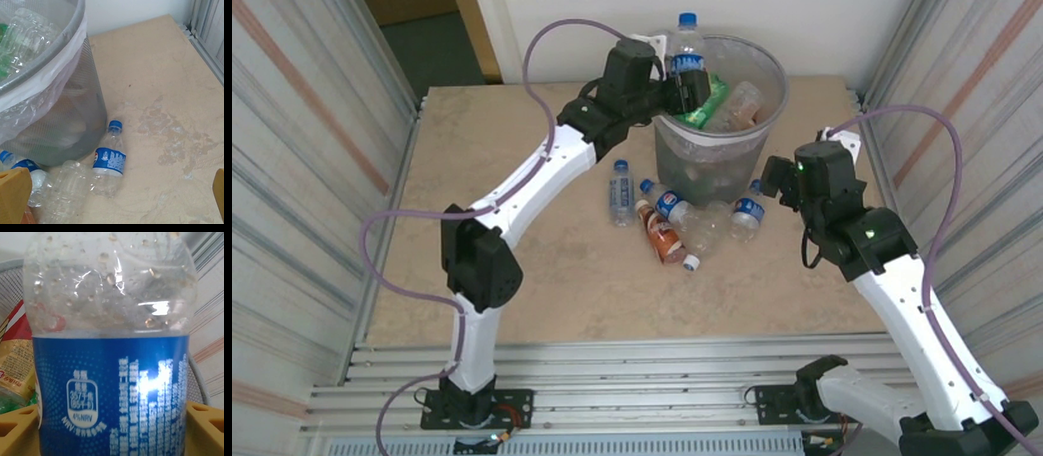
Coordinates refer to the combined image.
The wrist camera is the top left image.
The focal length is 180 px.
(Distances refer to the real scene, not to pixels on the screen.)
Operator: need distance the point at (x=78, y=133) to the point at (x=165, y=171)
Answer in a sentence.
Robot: The actual distance between the point at (x=78, y=133) and the point at (x=165, y=171) is close to 192 millimetres.
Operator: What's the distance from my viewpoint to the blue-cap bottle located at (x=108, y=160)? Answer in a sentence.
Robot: Along the camera's viewing axis, the blue-cap bottle located at (x=108, y=160) is 352 millimetres out.
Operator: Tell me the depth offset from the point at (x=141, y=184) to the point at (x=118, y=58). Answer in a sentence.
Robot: Relative to the point at (x=141, y=184), the point at (x=118, y=58) is further back by 185 millimetres.
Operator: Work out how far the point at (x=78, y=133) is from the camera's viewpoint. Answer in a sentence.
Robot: Relative to the camera, the point at (x=78, y=133) sits at a depth of 314 millimetres.
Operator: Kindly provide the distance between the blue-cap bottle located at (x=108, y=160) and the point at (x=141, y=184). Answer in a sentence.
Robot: Taking depth into account, the blue-cap bottle located at (x=108, y=160) and the point at (x=141, y=184) are 84 millimetres apart.
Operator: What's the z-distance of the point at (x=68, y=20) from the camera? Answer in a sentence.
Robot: The camera sees the point at (x=68, y=20) at a depth of 305 millimetres.
